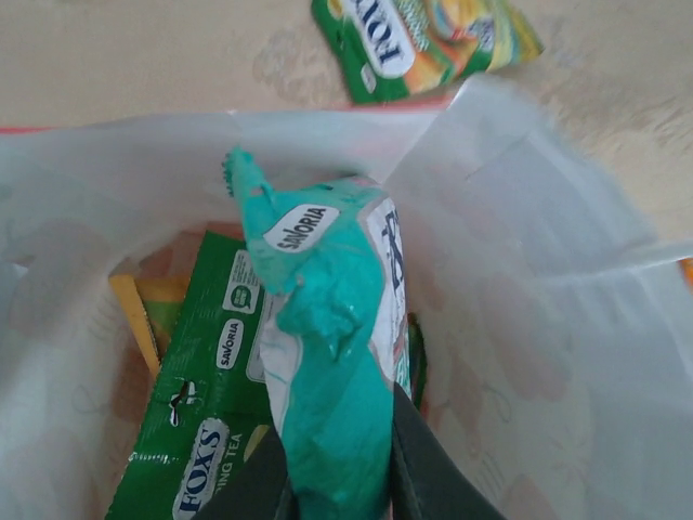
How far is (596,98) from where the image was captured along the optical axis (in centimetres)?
39.0

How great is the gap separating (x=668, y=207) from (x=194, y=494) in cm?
43.8

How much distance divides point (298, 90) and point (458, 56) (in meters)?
0.139

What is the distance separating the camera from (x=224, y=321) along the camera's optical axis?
185mm

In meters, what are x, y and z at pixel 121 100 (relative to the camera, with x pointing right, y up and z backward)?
(-0.188, 0.134, -0.358)

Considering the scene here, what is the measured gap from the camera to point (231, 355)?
0.600 feet

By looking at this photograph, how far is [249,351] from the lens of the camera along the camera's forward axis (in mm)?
183

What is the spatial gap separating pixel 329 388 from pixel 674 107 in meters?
0.483

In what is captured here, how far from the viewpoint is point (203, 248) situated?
19.1cm

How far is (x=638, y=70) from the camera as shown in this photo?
397 mm

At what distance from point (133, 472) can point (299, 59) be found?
0.337m

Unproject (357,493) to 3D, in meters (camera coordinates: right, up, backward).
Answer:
(0.003, -0.038, -0.067)

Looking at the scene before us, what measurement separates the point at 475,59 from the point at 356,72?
0.102 meters

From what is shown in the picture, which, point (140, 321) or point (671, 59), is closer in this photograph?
point (140, 321)

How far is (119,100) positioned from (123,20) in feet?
0.247

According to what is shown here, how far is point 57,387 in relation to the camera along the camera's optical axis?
0.160 meters

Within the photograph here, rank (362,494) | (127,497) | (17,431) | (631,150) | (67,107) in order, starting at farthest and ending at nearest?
(631,150), (67,107), (127,497), (17,431), (362,494)

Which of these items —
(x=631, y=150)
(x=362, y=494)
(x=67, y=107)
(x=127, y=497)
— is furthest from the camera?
(x=631, y=150)

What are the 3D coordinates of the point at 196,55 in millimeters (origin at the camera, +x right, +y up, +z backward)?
(-128, 177, -368)

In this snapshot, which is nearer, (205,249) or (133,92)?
(205,249)

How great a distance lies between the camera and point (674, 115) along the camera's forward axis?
0.393 meters

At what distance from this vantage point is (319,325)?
65 millimetres

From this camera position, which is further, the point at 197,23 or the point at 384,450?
the point at 197,23
